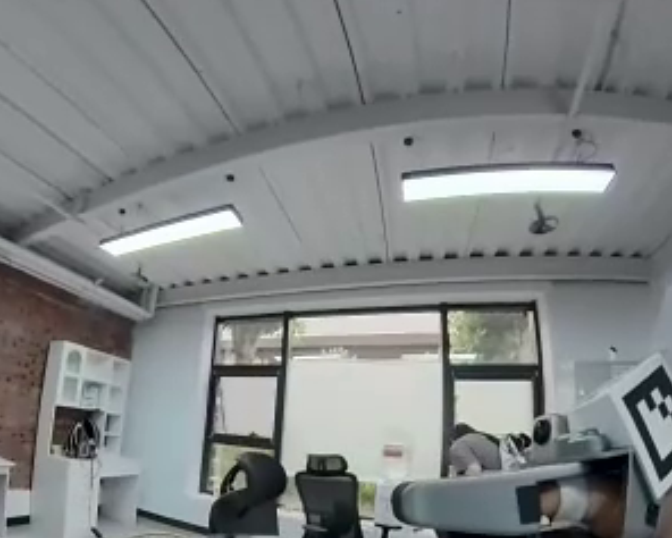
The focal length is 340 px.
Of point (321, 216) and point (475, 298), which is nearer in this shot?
point (321, 216)

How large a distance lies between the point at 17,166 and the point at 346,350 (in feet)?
11.061

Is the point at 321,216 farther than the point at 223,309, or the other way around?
the point at 223,309

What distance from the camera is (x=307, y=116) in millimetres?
1974

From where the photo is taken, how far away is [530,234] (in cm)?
306.4

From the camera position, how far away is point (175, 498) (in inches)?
109.70

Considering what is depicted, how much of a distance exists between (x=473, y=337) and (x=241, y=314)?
8.214ft

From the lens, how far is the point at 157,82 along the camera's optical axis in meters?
1.623

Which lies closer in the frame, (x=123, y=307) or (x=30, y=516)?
(x=30, y=516)

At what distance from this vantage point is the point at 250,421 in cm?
334.7

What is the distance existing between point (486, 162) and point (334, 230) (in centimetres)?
128.7

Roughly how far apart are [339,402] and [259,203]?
6.801 ft

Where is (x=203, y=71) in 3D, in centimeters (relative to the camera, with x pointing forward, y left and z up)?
(163.1, 59.8, 104.6)

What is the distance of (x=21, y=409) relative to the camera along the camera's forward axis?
2.037 m

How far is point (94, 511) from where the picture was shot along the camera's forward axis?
1.997 m

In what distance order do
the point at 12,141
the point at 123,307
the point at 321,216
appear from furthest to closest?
1. the point at 123,307
2. the point at 321,216
3. the point at 12,141

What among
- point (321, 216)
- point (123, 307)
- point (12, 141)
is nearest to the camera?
point (12, 141)

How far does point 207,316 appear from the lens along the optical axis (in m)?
3.783

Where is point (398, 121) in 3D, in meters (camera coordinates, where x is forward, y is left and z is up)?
(1.832, -0.337, 0.754)

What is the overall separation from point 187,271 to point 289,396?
5.898 feet

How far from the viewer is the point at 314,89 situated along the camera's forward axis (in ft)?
6.009

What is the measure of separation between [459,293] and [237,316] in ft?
7.982

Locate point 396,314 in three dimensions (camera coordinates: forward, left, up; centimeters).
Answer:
(367.3, -63.5, -45.6)
